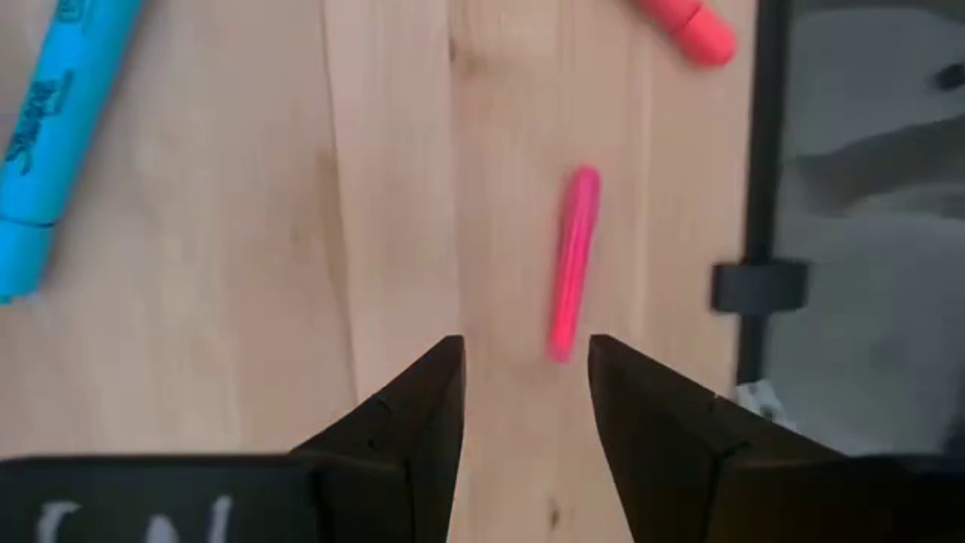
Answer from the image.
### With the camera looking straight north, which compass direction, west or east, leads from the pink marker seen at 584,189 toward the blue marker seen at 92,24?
west

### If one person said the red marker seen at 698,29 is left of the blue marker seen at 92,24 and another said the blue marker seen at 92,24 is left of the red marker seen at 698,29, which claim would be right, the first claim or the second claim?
the second claim

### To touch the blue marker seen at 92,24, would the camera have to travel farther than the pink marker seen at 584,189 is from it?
no

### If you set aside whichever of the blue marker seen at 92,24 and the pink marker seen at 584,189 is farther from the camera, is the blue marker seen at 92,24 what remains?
yes

